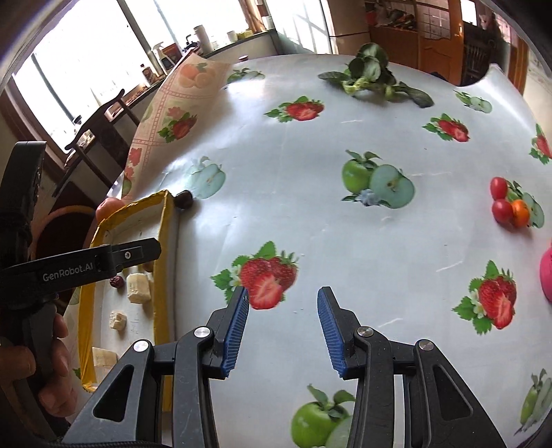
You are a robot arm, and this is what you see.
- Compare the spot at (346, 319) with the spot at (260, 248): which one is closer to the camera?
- The spot at (346, 319).
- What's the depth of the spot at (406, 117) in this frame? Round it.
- 25cm.
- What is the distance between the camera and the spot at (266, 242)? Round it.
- 24cm.
